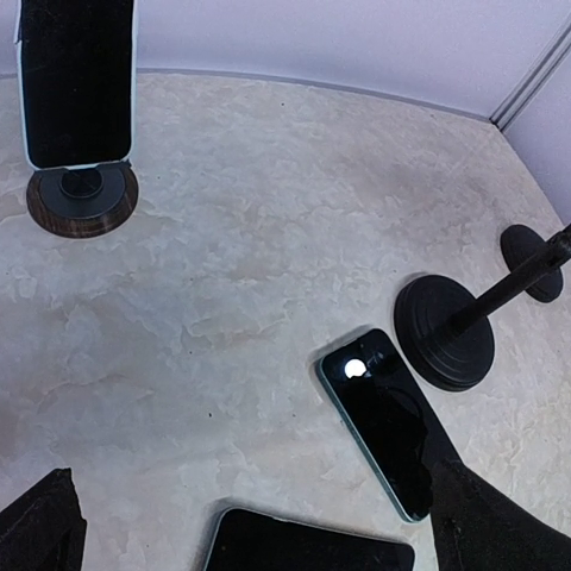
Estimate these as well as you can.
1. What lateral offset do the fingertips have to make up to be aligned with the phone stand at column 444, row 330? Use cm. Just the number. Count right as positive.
17.0
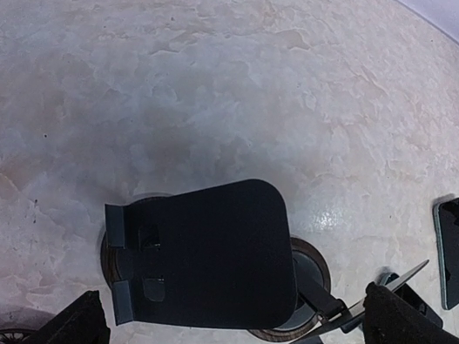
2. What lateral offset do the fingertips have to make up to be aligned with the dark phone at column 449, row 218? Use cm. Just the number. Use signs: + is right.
28.8
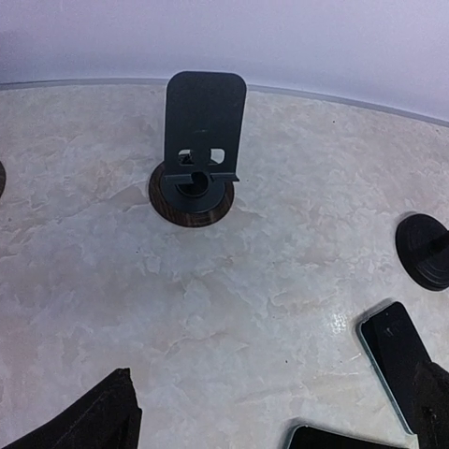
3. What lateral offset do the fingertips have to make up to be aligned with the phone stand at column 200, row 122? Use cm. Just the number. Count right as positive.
-6.0
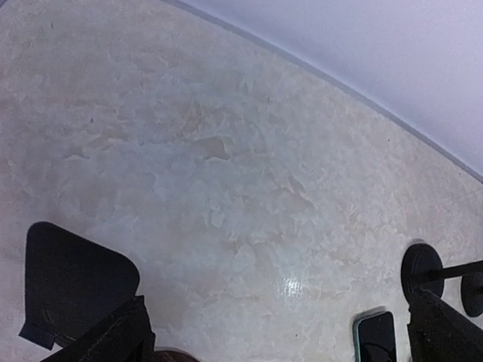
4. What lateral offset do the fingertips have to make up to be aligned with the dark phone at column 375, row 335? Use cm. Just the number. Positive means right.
12.8
